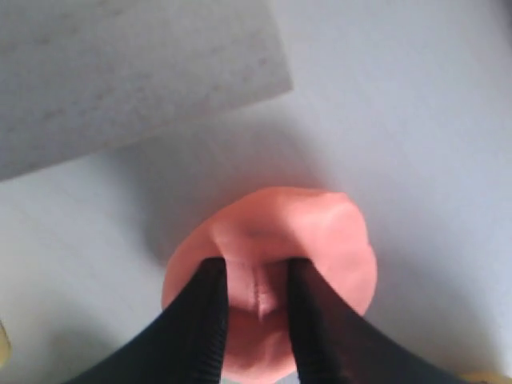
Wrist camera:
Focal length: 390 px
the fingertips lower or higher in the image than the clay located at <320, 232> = lower
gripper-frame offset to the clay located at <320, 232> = 17 millimeters to the right, 19 millimeters up, 0 millimeters forward
